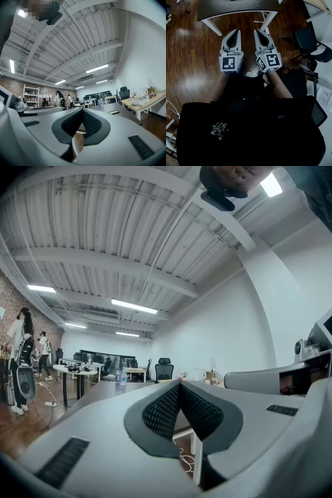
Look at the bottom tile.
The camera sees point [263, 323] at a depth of 102cm.
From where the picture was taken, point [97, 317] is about 371cm away.
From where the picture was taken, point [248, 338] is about 124cm away.
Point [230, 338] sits 154cm from the camera.
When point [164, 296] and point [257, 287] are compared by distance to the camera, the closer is point [257, 287].
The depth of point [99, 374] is 368cm.
